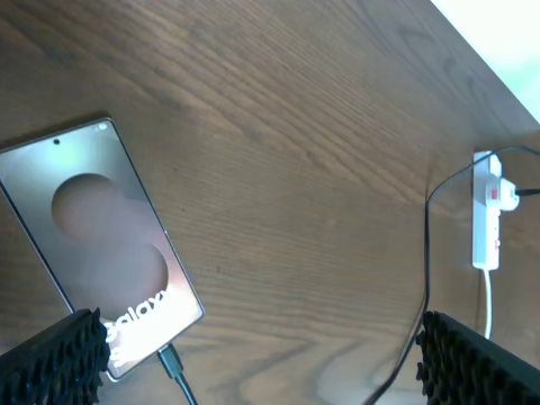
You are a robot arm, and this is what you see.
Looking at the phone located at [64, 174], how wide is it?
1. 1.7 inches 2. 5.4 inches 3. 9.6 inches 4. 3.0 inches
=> 4
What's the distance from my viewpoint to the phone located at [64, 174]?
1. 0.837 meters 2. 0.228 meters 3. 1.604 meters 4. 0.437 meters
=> 2
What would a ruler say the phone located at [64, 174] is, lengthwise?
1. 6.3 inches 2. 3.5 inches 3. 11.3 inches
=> 1
